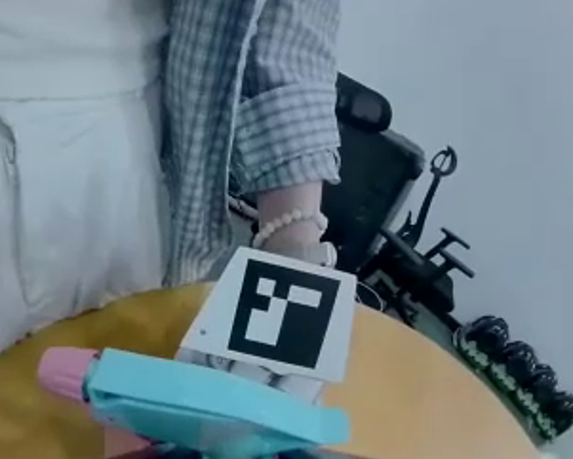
[INFO] lens-to-point at (x=330, y=339) distance: 0.151m
[INFO] lens-to-point at (x=315, y=370) distance: 0.146m
[INFO] camera-to-point at (x=465, y=290) distance: 2.409m
[INFO] point-to-point distance the point at (x=465, y=290)–the point at (x=330, y=339): 2.790m
[INFO] the point at (x=82, y=437) distance from lens: 0.148m
[INFO] greater camera distance (the point at (x=480, y=400), the point at (x=8, y=431)): the point at (x=480, y=400)
